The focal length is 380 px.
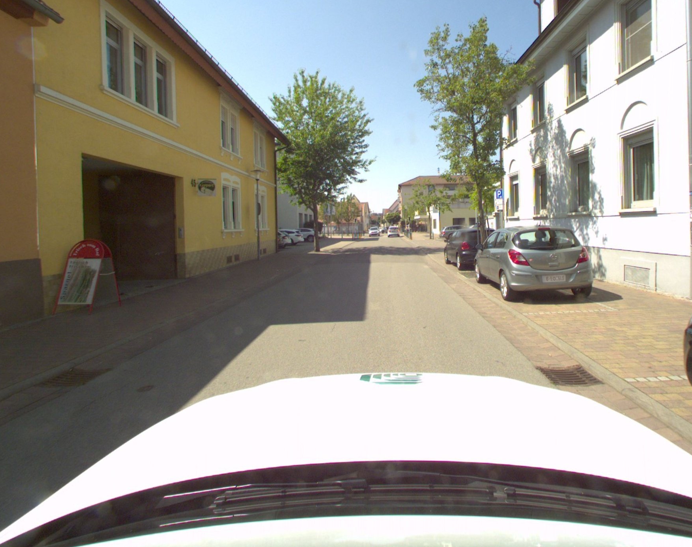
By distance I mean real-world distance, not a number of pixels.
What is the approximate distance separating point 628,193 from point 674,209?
1581 millimetres

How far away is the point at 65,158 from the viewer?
8.11 metres

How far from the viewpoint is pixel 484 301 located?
8142 millimetres

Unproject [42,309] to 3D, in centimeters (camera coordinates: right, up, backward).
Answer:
(-539, -58, -764)

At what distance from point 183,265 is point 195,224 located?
1.51 m

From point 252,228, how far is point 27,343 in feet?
43.3

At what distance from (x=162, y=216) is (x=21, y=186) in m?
5.87

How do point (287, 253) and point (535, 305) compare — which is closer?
point (535, 305)

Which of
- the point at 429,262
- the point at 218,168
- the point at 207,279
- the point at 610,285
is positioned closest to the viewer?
the point at 610,285

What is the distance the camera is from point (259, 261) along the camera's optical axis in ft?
66.1

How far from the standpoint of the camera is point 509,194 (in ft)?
51.5

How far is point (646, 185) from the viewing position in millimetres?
8073

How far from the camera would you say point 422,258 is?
61.9ft

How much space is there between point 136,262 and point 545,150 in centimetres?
1403

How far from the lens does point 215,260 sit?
15.4 meters

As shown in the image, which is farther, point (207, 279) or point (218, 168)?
point (218, 168)

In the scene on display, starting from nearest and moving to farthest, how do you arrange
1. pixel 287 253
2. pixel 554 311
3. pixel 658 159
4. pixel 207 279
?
pixel 554 311, pixel 658 159, pixel 207 279, pixel 287 253

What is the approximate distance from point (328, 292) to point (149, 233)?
6.73 metres

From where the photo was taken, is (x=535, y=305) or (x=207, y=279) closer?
(x=535, y=305)

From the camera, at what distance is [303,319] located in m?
7.57

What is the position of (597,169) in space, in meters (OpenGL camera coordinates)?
(6.63, 2.69, -9.21)

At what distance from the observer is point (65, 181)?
815 cm

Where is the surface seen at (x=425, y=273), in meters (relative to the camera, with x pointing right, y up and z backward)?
(2.73, 0.00, -12.84)
